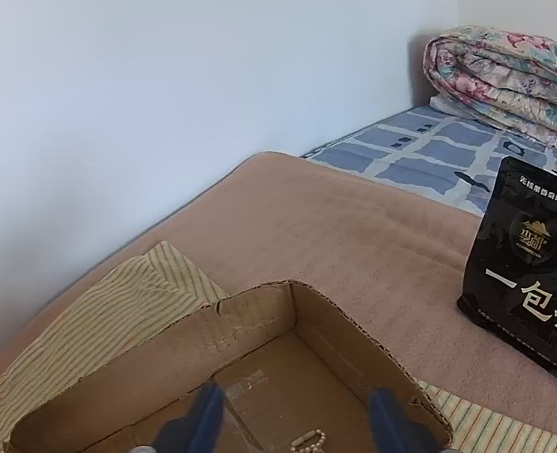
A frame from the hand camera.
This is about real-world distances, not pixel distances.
The estimated distance from the spot at pixel (374,151) to the spot at pixel (149,404) is 596 millimeters.
The estimated distance from the spot at pixel (55,94) to the spot at pixel (493,246) is 473 millimeters.
The estimated distance from the spot at pixel (234,163) to the spot at pixel (240,58) is 178 millimeters.
The estimated depth of the spot at pixel (374,151) from the camera is 652 millimeters.
Measured from the camera, the spot at pixel (149,404) is 218 millimeters away.
The image puts the spot at pixel (234,163) at a depth of 559 millimeters.
